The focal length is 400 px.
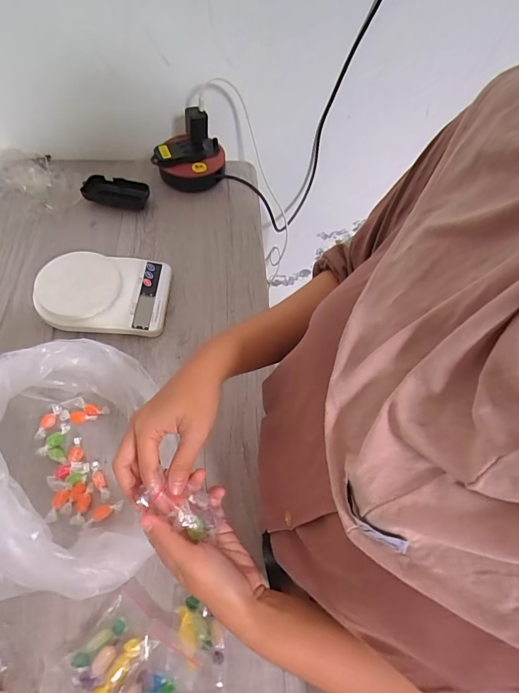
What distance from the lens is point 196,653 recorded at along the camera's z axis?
36.1 centimetres

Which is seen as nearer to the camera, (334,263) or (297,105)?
(334,263)

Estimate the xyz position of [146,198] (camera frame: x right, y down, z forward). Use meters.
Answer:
(-0.197, -0.257, 0.694)

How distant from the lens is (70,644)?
14.68 inches

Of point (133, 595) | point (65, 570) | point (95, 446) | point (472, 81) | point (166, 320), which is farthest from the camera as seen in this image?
point (472, 81)

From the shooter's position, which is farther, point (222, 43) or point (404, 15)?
point (222, 43)

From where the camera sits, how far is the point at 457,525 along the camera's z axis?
0.172 m

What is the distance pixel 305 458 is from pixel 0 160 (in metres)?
0.724

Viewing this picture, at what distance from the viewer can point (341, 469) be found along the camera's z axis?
21.9 cm

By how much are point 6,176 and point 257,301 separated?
47.2cm

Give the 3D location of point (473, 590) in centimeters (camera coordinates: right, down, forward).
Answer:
(9.2, 10.6, 17.1)

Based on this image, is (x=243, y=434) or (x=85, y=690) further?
(x=243, y=434)

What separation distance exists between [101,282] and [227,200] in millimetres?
277

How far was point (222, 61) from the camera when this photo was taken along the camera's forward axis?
2.365 ft

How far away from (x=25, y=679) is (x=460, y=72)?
102.3 cm

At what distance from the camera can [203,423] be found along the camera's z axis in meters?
0.323

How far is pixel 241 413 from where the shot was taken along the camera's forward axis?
0.503 metres

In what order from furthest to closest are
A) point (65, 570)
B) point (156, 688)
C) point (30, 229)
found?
point (30, 229), point (156, 688), point (65, 570)

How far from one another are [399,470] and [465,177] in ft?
0.515

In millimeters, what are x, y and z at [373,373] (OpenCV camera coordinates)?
(62, 15, 216)

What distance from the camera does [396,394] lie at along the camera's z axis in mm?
202

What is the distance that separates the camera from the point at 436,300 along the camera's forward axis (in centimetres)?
20.6

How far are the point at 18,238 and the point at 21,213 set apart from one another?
4.8cm
